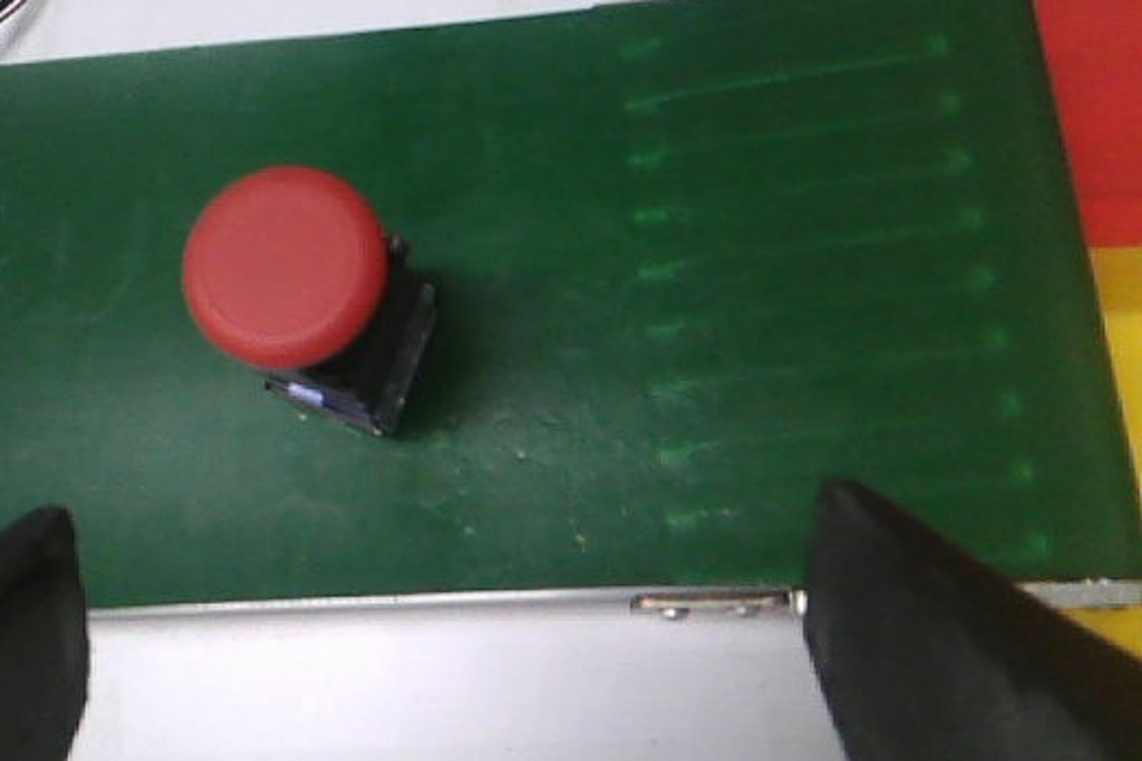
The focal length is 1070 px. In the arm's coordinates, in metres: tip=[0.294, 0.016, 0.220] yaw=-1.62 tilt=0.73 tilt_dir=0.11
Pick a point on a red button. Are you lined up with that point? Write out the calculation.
Red button: at (289, 246)
Spot straight below the gripper: (568, 645)
Gap right in the picture ≈ -0.038 m
Gap up in the picture ≈ 0.066 m
Picture right, in the arm's axes = (cos(yaw), sin(yaw)) = (cos(-1.62), sin(-1.62)) = (-0.049, -0.999)
Picture up, in the arm's axes = (-sin(yaw), cos(yaw)) = (0.999, -0.049)
Move = gap right × picture right + gap up × picture up = -0.038 × (-0.049, -0.999) + 0.066 × (0.999, -0.049) = (0.068, 0.035) m
New position = tip + move = (0.294, 0.016) + (0.068, 0.035) = (0.362, 0.051) m
Length of the move = √(0.068² + 0.035²) = 0.076 m
Lined up (within 0.02 m)? 0.076 ≥ 0.02, so no
